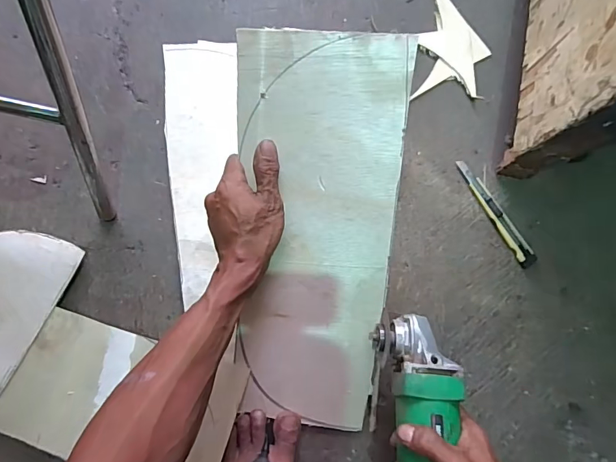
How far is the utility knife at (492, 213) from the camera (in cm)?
54.9
